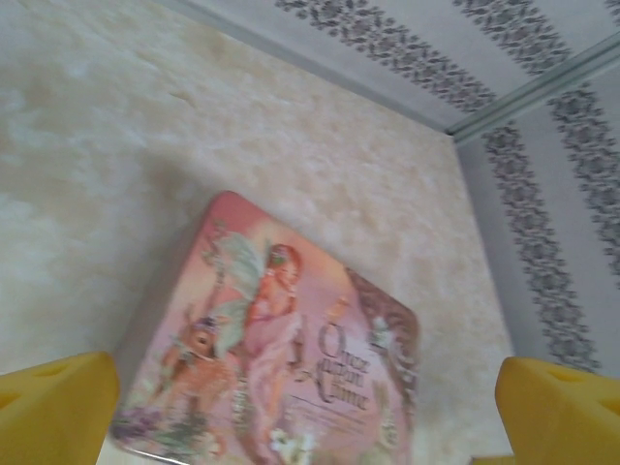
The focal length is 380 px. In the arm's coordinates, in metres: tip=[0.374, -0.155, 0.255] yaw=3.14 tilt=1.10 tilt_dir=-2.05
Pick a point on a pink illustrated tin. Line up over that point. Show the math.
Pink illustrated tin: at (262, 354)
Spot straight below the gripper: (71, 402)
Gap right in the picture: about 0.092 m
Gap up in the picture: about 0.032 m
Picture right, in the arm's axes = (cos(yaw), sin(yaw)) = (cos(3.14), sin(3.14)) = (-1.000, 0.002)
Picture up, in the arm's axes = (-sin(yaw), cos(yaw)) = (-0.002, -1.000)
Move = gap right * picture right + gap up * picture up = 0.092 * (-1.000, 0.002) + 0.032 * (-0.002, -1.000) = (-0.092, -0.032) m
Goal = tip + move = (0.374, -0.155) + (-0.092, -0.032) = (0.282, -0.187) m
Length of the move = sqrt((-0.092)^2 + (-0.032)^2) = 0.097 m
Lined up before the move (within 0.02 m)? 0.097 >= 0.02, so no
